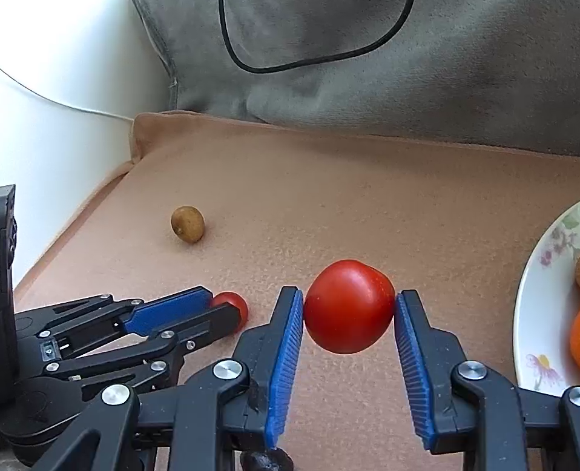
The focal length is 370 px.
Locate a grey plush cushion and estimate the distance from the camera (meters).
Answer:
(553, 23), 0.126 meters

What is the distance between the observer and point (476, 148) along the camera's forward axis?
0.223 metres

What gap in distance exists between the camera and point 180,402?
7.2 cm

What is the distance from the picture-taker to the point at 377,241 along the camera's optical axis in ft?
0.739

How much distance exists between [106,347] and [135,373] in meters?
0.123

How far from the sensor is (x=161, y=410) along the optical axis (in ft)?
0.249

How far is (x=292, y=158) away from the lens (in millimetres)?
314

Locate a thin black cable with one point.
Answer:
(221, 0)

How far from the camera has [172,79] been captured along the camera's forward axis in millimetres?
409

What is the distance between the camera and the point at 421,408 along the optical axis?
0.074 m

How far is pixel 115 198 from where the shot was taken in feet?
1.290

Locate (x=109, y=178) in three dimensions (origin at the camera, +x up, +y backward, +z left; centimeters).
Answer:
(6.3, -41.1, 22.0)

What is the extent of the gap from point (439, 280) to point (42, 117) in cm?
40.9

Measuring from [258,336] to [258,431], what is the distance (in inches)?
1.28

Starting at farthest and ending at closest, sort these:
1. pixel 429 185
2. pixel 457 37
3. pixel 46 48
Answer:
1. pixel 46 48
2. pixel 429 185
3. pixel 457 37

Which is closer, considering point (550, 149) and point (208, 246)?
point (550, 149)

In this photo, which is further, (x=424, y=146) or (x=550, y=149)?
(x=424, y=146)

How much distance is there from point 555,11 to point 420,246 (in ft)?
0.500

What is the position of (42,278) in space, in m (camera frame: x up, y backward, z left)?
(-0.052, -0.348, 0.278)
